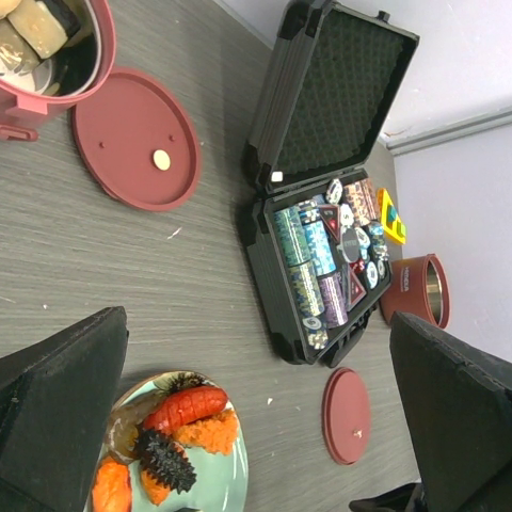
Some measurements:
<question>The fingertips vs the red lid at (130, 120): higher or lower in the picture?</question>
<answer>The fingertips are lower in the picture.</answer>
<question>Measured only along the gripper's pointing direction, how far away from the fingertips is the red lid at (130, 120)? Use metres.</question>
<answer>0.312 metres from the fingertips.</answer>
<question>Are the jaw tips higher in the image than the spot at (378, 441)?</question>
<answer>Yes.</answer>
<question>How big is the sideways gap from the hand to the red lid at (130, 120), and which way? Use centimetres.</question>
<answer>That's 12.9 centimetres left.</answer>
